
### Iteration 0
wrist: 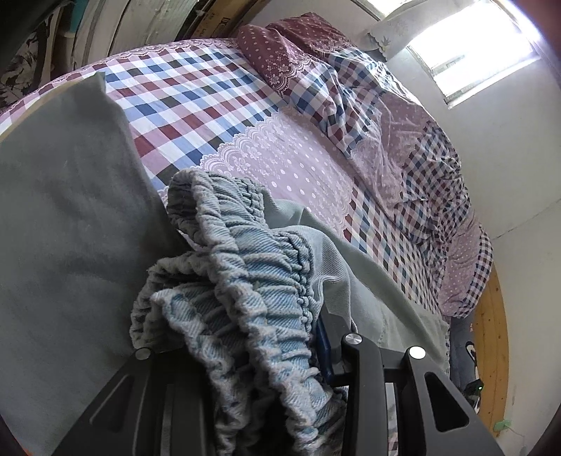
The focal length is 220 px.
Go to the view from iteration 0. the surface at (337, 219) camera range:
37.6 centimetres

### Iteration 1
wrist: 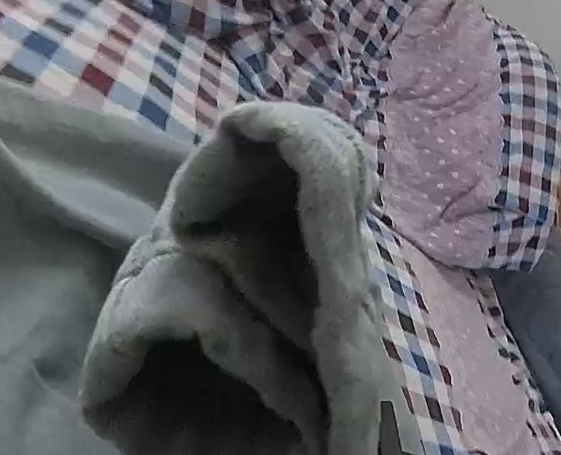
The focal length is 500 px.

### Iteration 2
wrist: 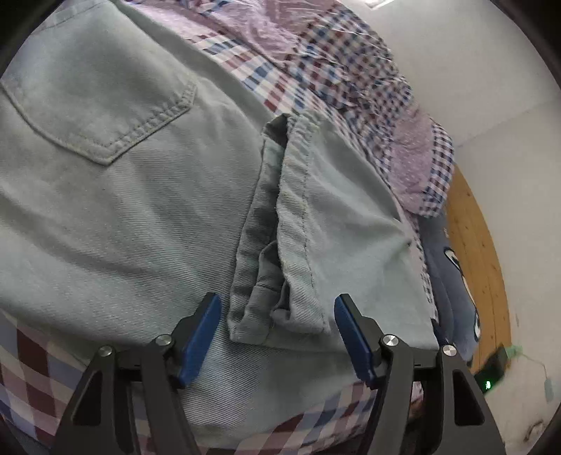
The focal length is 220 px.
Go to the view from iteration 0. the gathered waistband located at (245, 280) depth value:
6.9 centimetres
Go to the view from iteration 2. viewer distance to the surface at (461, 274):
68.7 centimetres
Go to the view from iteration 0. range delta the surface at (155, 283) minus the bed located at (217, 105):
-20.8 centimetres
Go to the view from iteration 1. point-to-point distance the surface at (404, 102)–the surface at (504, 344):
42.8 centimetres
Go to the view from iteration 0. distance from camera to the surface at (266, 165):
30.3 centimetres
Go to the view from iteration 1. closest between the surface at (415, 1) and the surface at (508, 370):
the surface at (508, 370)
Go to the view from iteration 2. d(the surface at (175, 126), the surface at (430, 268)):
97.6 centimetres
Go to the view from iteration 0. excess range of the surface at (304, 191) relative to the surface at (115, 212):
26.4 centimetres
